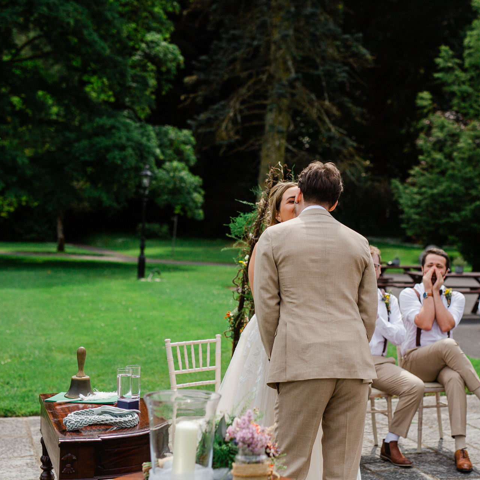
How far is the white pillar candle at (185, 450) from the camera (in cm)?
186.1
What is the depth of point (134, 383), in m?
3.639
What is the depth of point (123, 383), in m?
3.619
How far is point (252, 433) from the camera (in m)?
1.907
